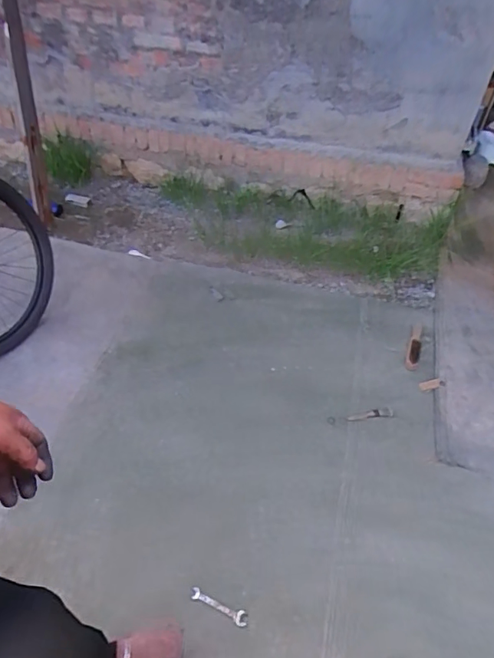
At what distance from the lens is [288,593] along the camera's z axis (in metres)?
1.168

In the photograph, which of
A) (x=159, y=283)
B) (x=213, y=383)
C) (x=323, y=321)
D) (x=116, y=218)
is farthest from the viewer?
(x=116, y=218)

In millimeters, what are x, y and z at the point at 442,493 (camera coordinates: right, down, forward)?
(549, 461, 1314)

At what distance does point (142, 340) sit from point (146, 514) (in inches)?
27.39

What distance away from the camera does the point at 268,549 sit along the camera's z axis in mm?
1241

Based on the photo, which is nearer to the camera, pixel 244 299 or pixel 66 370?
pixel 66 370

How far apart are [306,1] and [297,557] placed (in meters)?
1.798

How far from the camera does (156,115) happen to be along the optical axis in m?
2.628

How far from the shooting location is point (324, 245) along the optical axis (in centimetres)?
203.9

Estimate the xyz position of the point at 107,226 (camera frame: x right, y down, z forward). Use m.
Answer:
(-0.725, -0.530, 2.429)

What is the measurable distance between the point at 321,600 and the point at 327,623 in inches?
2.03

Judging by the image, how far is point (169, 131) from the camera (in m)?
2.547

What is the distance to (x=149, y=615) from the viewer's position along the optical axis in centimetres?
114.9

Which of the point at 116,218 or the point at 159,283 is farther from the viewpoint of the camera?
the point at 116,218

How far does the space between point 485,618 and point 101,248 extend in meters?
2.015

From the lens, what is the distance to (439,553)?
3.939 feet

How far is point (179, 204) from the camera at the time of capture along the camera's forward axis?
2520 mm

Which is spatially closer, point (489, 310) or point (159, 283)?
point (489, 310)

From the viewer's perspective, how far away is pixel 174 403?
1540 millimetres

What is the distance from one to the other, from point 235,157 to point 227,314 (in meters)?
0.998

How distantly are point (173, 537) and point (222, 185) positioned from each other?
1836 mm

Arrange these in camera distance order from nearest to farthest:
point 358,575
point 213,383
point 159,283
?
point 358,575 → point 213,383 → point 159,283

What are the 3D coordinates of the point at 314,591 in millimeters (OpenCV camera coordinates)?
(167, 653, 1166)
